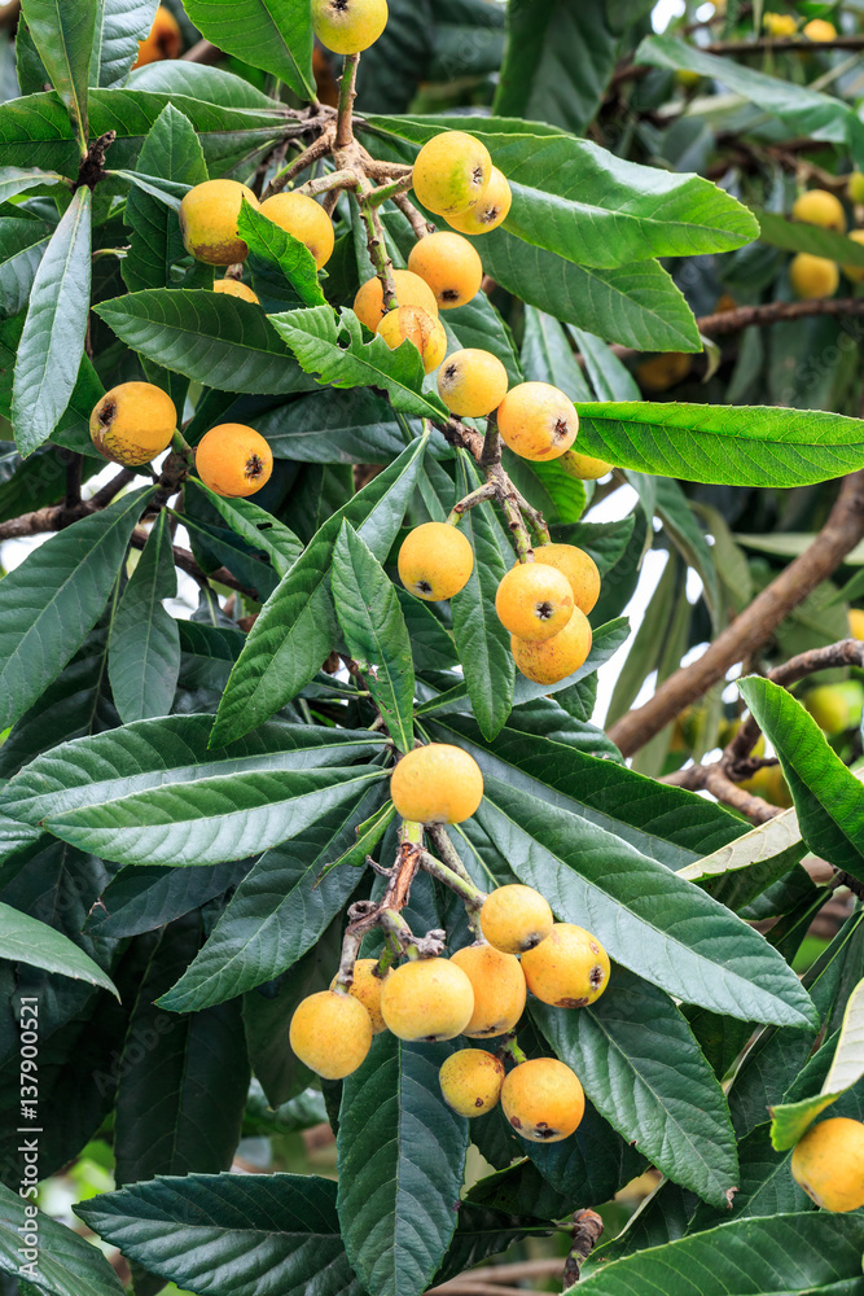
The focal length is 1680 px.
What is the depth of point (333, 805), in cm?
68.9
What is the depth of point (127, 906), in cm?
73.9
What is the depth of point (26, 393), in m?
0.674
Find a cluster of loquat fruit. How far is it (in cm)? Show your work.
Pixel: (465, 980)
Opposite edges: (426, 747), (516, 1132)
Size in the image = √((516 - 426)² + (1132 - 747)²) = 395 px
Actual size ≈ 14.7 cm
Distance from the camera = focal length × actual size / size in the image = 1680 × 14.7 / 395 = 62.5 cm
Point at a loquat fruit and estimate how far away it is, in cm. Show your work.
Pixel: (492, 989)
Opposite edges: (485, 945), (500, 1034)
Size in the image = √((500 - 485)² + (1034 - 945)²) = 90 px
Actual size ≈ 3.4 cm
Distance from the camera = focal length × actual size / size in the image = 1680 × 3.4 / 90 = 63.5 cm
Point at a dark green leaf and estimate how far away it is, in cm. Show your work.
Pixel: (55, 327)
Opposite edges: (27, 451), (86, 187)
Size in the image = √((86 - 27)² + (451 - 187)²) = 271 px
Actual size ≈ 11.1 cm
Distance from the camera = focal length × actual size / size in the image = 1680 × 11.1 / 271 = 68.8 cm
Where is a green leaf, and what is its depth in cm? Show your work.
Pixel: (643, 911)
Opposite edges: (485, 802), (808, 1023)
Size in the image = √((808 - 485)² + (1023 - 802)²) = 391 px
Actual size ≈ 15.7 cm
Distance from the camera = focal length × actual size / size in the image = 1680 × 15.7 / 391 = 67.5 cm
